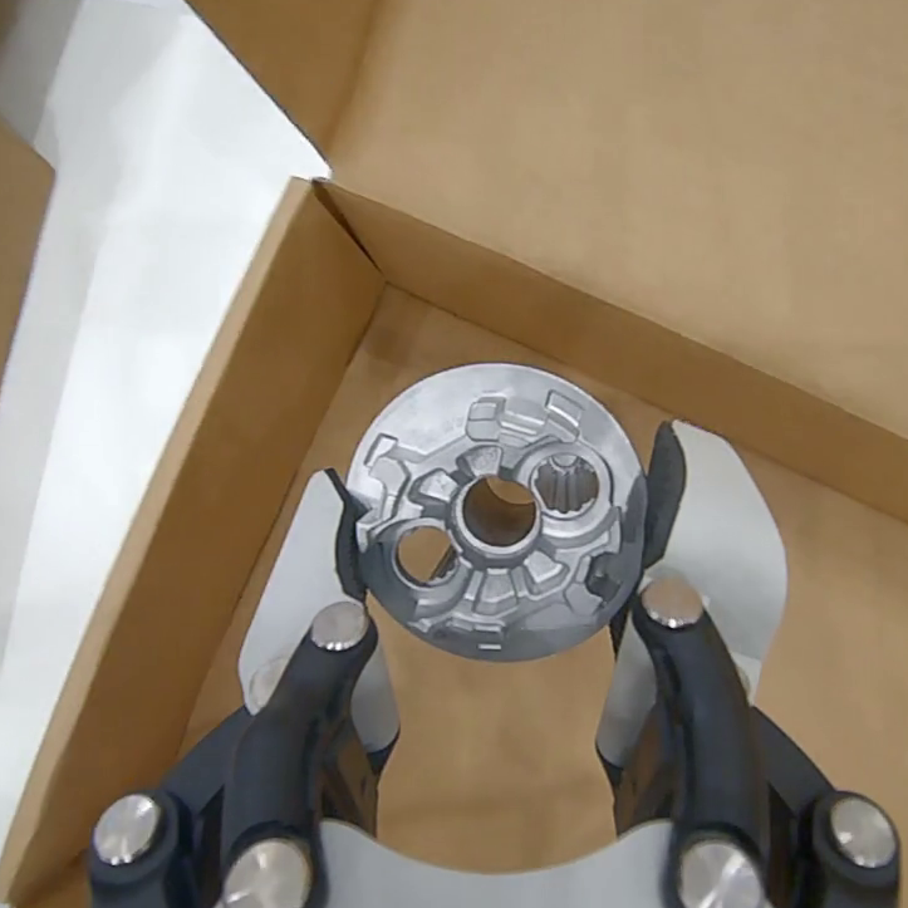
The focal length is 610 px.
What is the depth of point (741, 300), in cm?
13.4
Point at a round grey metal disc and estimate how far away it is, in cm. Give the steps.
Position in the image: (526, 585)
Edges: (476, 365), (525, 658)
Size in the image = √((525 - 476)² + (658 - 365)²) = 297 px
Physical size ≈ 5.4 cm
Distance from the camera = focal length × physical size / size in the image = 610 × 5.4 / 297 = 11.1 cm
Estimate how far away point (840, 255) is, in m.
0.130
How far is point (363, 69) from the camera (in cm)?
13.4
